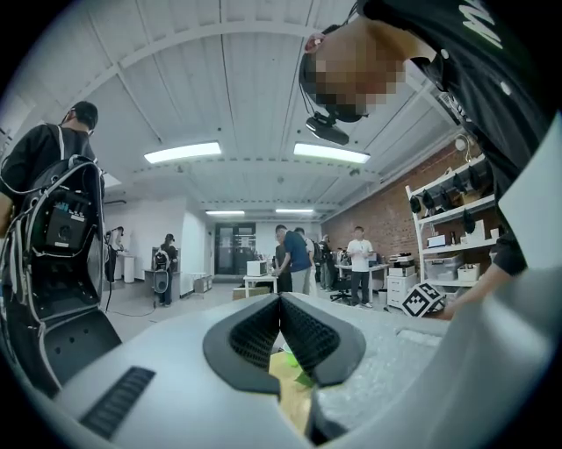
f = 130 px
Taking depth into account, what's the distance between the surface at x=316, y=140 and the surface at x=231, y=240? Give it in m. 4.7 m
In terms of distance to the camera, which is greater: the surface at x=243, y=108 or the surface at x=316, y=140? the surface at x=316, y=140
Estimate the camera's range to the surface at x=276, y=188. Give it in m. 3.6 m
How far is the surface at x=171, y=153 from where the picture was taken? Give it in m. 1.4 m
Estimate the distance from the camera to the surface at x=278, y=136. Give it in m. 1.8 m
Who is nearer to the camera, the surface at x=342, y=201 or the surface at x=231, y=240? the surface at x=342, y=201
